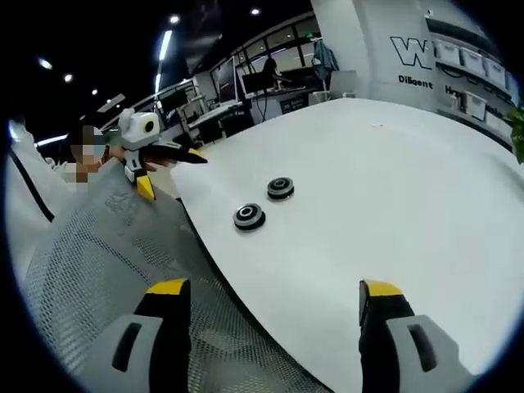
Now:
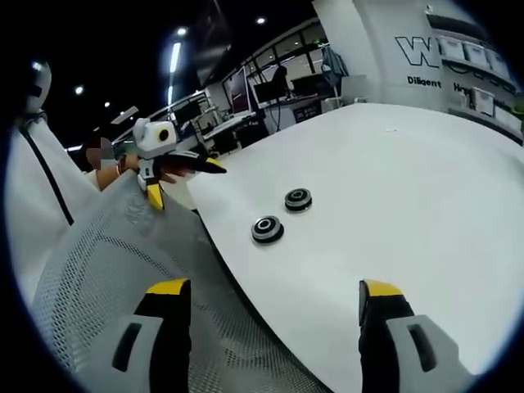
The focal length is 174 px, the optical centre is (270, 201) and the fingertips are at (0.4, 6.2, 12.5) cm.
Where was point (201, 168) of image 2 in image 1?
[183, 158]
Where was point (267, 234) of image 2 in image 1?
[249, 221]
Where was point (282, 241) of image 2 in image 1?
[264, 228]
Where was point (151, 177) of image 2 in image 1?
[138, 168]
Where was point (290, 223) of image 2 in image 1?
[272, 210]
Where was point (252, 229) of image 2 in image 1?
[234, 216]
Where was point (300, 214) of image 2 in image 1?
[281, 203]
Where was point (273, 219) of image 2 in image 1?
[254, 206]
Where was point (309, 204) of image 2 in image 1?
[291, 192]
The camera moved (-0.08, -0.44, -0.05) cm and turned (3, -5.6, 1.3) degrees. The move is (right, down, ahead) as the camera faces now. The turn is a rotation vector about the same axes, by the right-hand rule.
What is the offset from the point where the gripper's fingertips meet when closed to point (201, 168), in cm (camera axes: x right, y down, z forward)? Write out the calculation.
Match in image 1: (183, 158)
Lens distortion: too large to triangulate
Estimated depth: about 31.9 cm
Right of the camera: about -13.4 cm
Down from the camera: about -6.5 cm
Offset = (right, down, depth) - fingertips = (-13.4, -6.5, 31.9) - (0.4, 6.2, 12.5) = (-13.8, -12.7, 19.4) cm
Would the fingertips close on that exact spot? no
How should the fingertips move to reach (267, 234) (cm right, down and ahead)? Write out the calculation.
Match in image 1: (249, 221)
Lens distortion: small
Corrected for the turn = (249, 221) rotated by (-3, 5.6, -1.3) degrees = (267, 230)
Parallax in y = 230 - 234 = -4 px, too small to triangulate
Estimated depth: about 22.6 cm
Right of the camera = (x - centre x) * depth / focal length = (267 - 270) * 22.6 / 174 = -0.4 cm
Down from the camera = (y - centre y) * depth / focal length = (234 - 201) * 22.6 / 174 = 4.3 cm
Offset = (right, down, depth) - fingertips = (-0.4, 4.3, 22.6) - (0.4, 6.2, 12.5) = (-0.8, -1.9, 10.1) cm
Would the fingertips close on that exact spot? no
